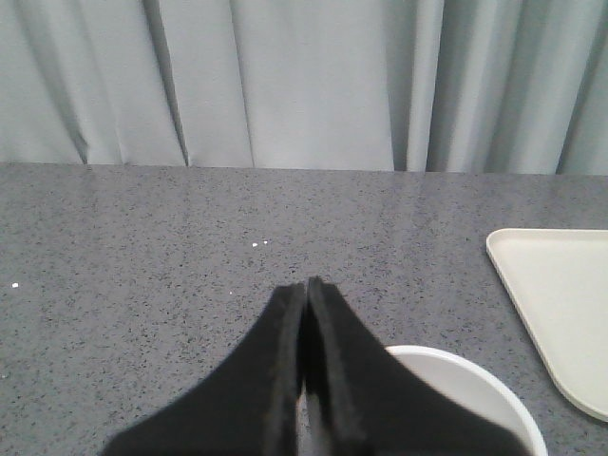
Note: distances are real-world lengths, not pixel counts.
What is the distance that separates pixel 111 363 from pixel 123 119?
0.346m

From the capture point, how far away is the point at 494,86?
588mm

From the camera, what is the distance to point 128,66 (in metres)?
0.549

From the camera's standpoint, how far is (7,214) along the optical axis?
1.692ft

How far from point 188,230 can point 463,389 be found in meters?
0.330

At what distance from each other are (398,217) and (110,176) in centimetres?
36.4

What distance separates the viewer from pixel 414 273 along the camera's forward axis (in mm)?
431

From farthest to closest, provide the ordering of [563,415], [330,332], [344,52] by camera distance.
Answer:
[344,52] → [563,415] → [330,332]

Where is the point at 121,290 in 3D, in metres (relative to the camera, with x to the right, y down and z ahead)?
(-0.160, 0.073, 0.408)

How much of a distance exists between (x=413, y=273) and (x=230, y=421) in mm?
387

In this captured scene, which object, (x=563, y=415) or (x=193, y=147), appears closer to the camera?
(x=563, y=415)

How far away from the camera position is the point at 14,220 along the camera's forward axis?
504 millimetres

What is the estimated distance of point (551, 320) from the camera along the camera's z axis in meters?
0.376

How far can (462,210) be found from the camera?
530mm

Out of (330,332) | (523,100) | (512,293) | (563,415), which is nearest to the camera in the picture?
(330,332)

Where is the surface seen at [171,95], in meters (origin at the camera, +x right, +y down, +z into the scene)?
(-0.164, -0.137, 0.575)

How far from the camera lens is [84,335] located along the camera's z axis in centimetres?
36.1

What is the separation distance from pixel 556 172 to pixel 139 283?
21.85 inches

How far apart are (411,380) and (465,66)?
563 mm

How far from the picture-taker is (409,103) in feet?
1.933

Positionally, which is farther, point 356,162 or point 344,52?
point 356,162

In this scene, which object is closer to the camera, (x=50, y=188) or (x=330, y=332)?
(x=330, y=332)

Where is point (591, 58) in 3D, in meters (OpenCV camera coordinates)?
(0.343, -0.178, 0.562)
